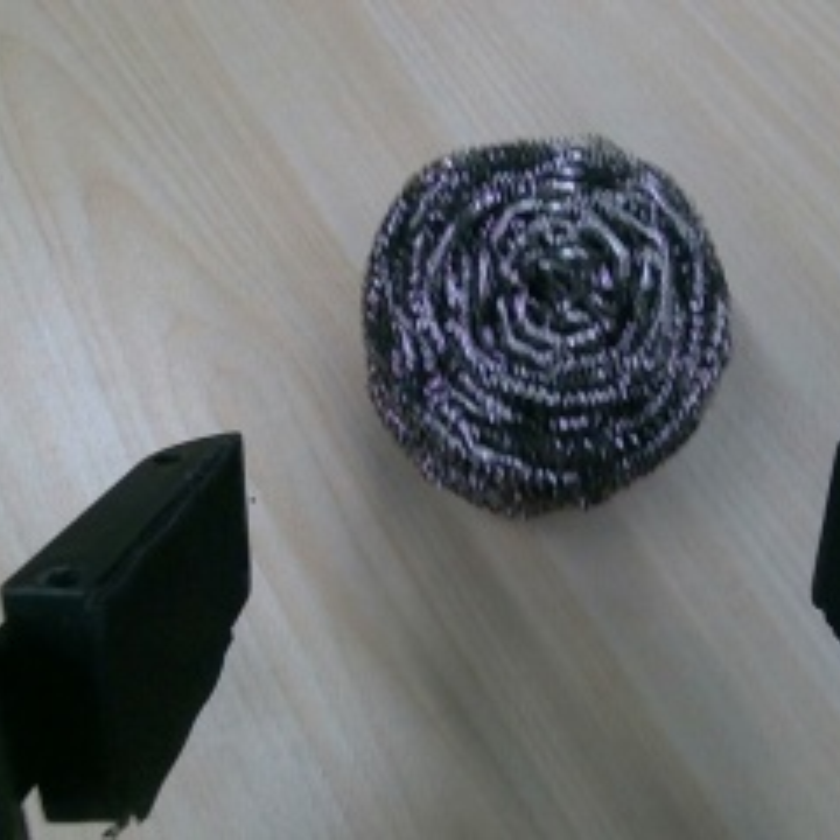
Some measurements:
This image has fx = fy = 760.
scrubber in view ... YES
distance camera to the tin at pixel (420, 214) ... Not found
